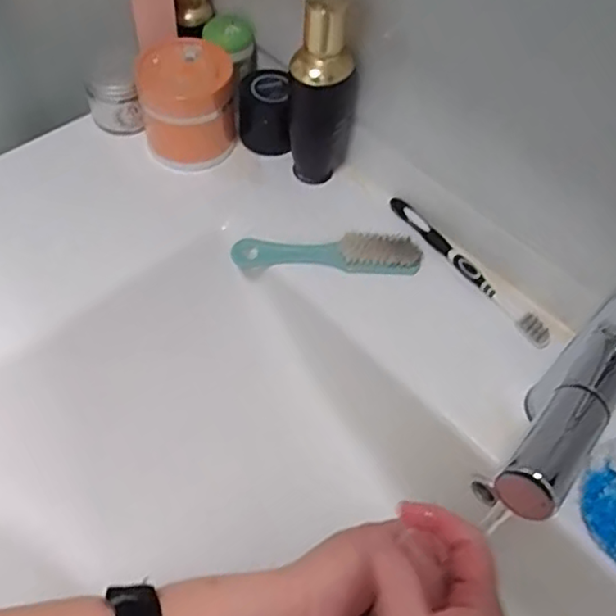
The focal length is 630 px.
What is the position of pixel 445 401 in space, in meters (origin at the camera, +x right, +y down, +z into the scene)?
(0.113, 0.077, 0.520)

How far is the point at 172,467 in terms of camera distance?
54.5 centimetres

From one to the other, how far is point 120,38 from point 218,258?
382 mm

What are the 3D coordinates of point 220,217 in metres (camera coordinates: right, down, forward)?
(-0.079, -0.082, 0.572)

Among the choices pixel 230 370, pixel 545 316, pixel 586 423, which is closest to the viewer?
pixel 586 423

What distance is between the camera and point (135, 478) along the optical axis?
1.759ft

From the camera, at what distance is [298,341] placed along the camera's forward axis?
0.550 metres

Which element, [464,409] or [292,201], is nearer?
[464,409]

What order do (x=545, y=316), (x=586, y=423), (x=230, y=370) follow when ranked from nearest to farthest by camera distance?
(x=586, y=423), (x=545, y=316), (x=230, y=370)

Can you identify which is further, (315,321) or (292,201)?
(292,201)

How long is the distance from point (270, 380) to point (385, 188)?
204 mm

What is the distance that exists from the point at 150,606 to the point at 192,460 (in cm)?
25.9

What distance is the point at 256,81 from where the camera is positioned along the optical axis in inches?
23.09

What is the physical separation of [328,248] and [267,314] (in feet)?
0.254

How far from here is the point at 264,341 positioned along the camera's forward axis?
1.810 feet

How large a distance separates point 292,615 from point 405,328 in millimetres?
271

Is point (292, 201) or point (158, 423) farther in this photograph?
point (292, 201)

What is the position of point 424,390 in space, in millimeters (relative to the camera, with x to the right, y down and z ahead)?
(97, 68, 527)

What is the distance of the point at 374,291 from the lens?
0.534 metres

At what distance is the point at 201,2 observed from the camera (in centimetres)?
61.9

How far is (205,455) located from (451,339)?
233 millimetres

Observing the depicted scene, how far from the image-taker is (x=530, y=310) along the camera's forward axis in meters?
0.505

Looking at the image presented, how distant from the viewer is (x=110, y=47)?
0.767m
